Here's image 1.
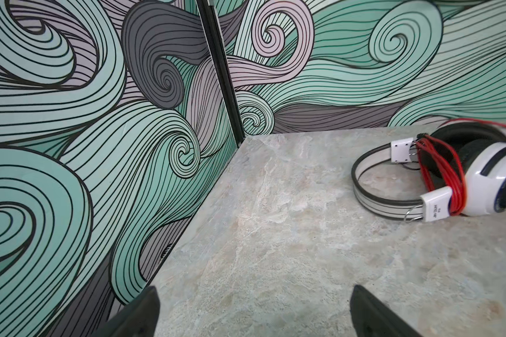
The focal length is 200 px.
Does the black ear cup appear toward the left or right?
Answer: right
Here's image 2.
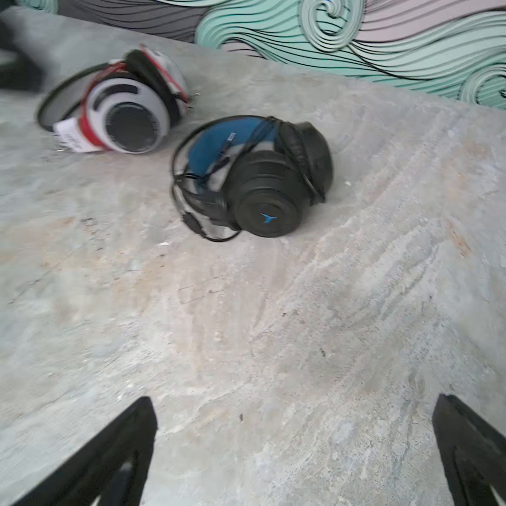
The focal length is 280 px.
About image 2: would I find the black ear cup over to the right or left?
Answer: left
